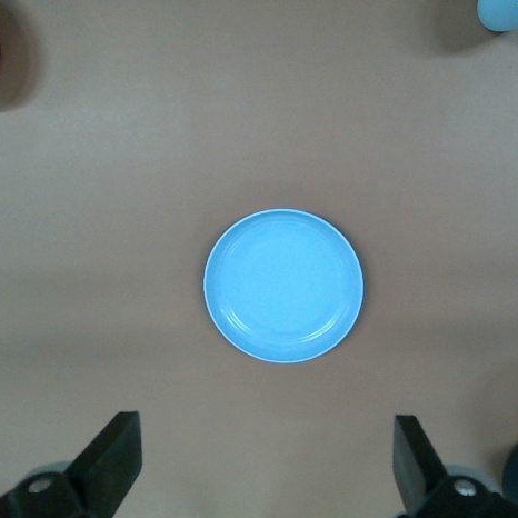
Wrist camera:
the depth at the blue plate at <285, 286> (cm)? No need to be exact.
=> 56
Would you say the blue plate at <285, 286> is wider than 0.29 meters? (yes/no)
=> No
